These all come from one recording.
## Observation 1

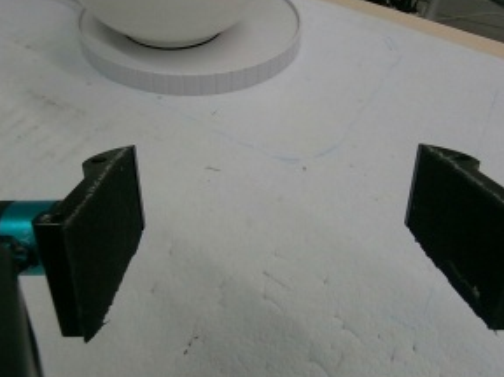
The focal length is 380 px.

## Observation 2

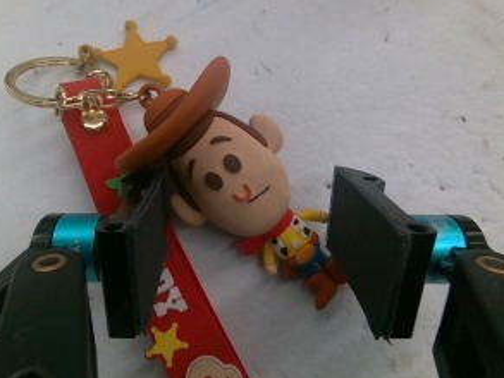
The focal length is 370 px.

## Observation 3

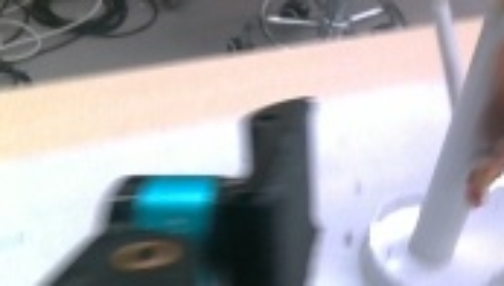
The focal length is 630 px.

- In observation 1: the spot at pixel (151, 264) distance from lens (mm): 162
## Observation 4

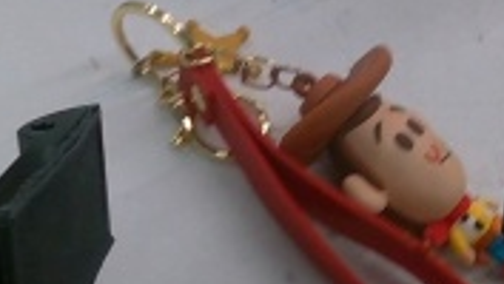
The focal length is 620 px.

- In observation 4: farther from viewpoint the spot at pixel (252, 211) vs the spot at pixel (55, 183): spot at pixel (252, 211)
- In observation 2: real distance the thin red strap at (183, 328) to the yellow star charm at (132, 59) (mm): 91
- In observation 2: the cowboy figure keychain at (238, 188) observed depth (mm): 99
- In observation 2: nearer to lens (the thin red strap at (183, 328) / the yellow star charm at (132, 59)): thin red strap
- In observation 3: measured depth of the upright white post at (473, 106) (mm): 197
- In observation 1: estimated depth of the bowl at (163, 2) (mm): 209
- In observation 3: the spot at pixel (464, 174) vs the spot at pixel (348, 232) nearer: spot at pixel (464, 174)
